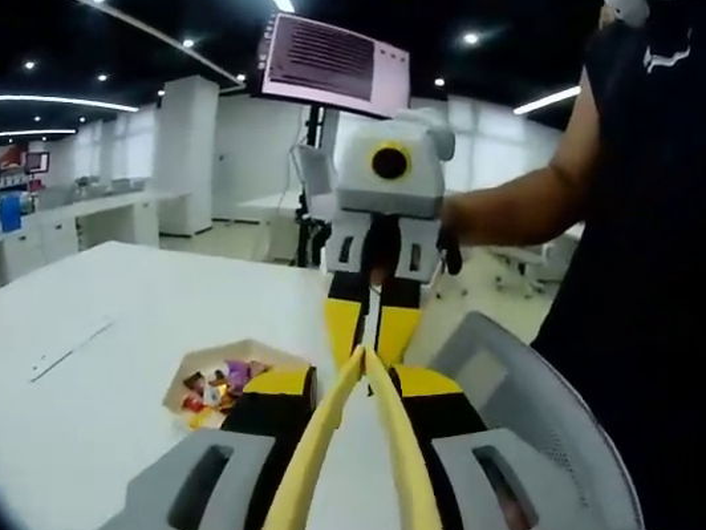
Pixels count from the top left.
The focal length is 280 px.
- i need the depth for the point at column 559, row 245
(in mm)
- 2678 mm
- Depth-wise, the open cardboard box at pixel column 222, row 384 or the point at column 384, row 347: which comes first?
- the point at column 384, row 347
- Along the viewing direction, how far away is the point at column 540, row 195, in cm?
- 27.3 cm
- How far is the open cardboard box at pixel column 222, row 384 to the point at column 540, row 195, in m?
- 0.457 m
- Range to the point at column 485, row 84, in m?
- 3.492 m
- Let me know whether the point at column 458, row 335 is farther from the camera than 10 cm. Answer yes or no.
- yes
